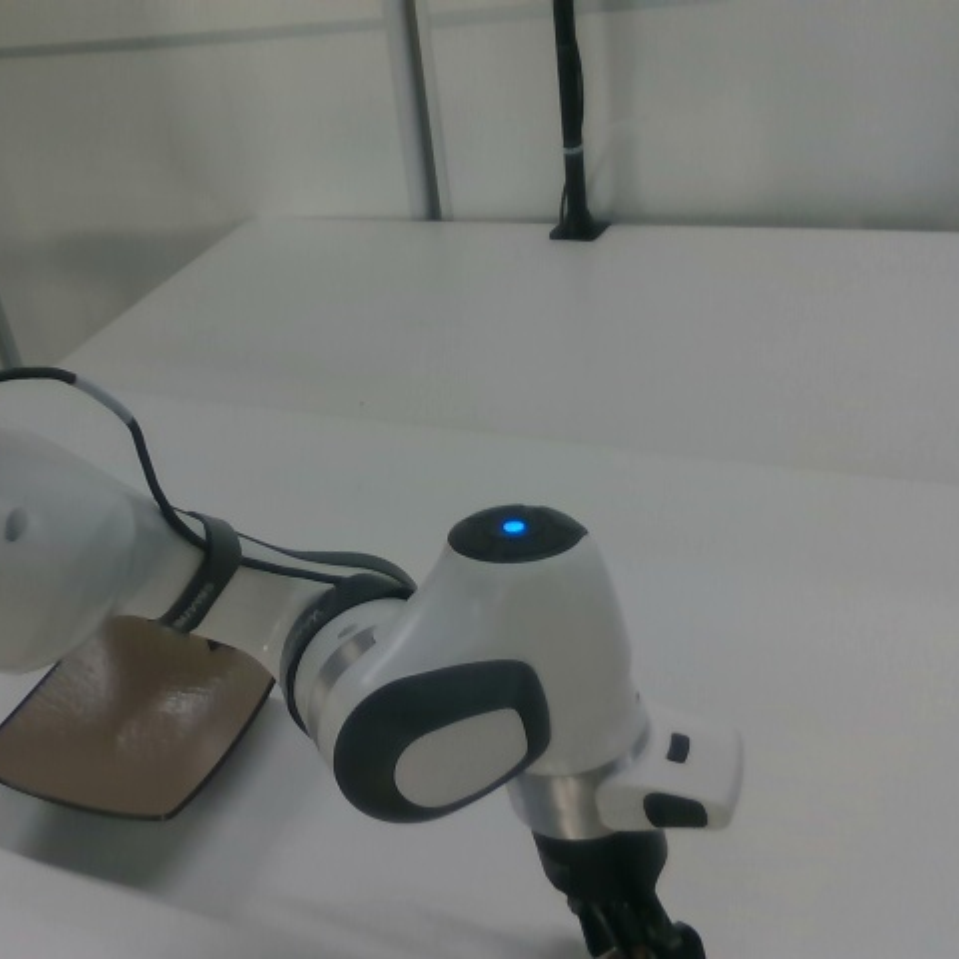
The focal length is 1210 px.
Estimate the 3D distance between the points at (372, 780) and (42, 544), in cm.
20.8
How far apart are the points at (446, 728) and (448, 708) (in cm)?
1.0
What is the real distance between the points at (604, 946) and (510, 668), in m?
0.310
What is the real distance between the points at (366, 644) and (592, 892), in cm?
20.7
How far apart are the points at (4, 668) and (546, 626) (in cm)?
26.0
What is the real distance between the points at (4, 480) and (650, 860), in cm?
42.4
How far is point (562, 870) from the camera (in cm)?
69.0
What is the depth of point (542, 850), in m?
0.699
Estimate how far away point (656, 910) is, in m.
0.693
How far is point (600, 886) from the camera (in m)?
0.682
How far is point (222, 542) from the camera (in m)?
0.659
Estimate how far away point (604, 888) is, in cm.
68.2
